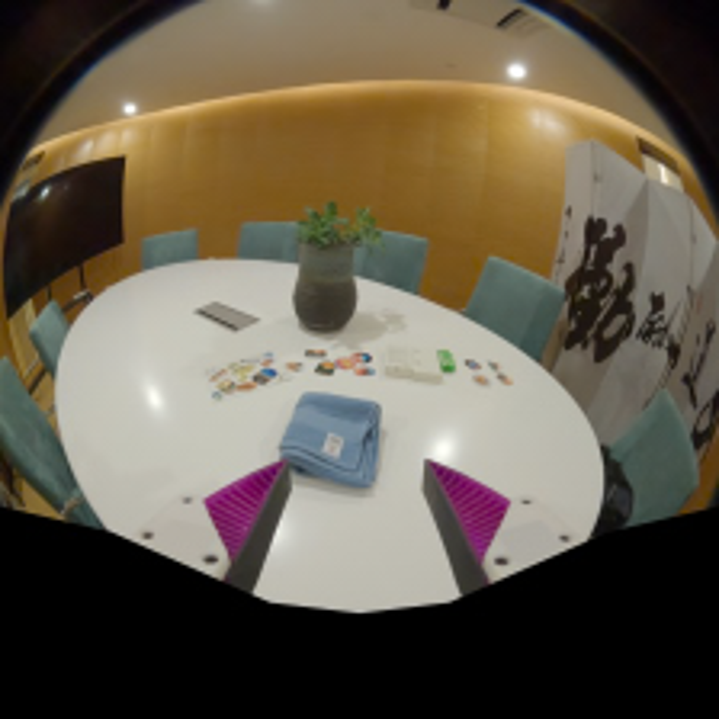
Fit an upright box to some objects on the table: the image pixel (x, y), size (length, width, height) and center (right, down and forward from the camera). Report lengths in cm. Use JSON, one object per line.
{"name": "folded blue towel", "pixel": [335, 438], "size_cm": [16.6, 15.6, 5.9], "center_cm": [-4.5, 14.5, 49.1]}

